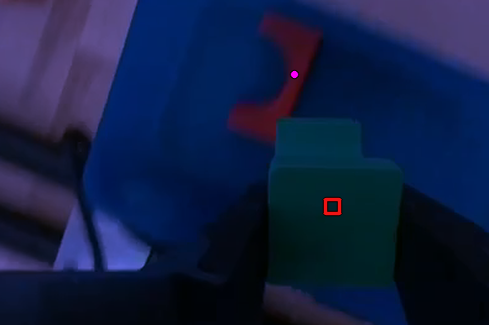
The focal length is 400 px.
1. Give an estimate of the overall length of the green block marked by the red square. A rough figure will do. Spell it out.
Four centimetres
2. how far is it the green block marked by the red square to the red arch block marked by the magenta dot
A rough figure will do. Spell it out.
Eleven centimetres
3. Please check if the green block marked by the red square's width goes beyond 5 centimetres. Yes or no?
No
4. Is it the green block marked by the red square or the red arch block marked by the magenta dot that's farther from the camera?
The red arch block
